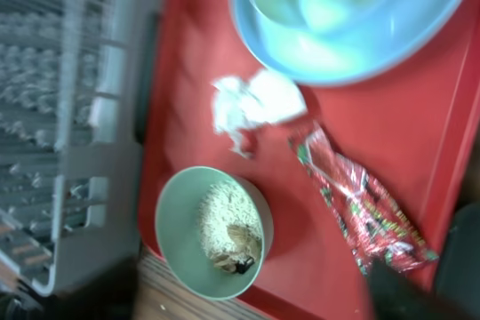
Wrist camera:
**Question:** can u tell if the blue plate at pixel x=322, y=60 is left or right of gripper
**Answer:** Right, judging by the image.

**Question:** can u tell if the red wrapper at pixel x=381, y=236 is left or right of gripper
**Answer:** Right, judging by the image.

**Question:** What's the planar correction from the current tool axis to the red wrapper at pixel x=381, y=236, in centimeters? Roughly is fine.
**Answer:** It's 10 cm to the right and 7 cm down.

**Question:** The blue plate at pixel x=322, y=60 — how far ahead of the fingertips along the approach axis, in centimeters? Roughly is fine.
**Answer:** About 18 cm.

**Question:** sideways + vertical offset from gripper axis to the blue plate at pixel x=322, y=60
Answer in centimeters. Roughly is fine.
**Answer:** In the tool frame, pointing the fingers straight at the blue plate at pixel x=322, y=60 calls for a shift of 6 cm to the right and 5 cm up.

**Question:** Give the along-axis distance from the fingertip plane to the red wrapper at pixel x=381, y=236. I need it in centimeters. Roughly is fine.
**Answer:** Around 10 cm to go.

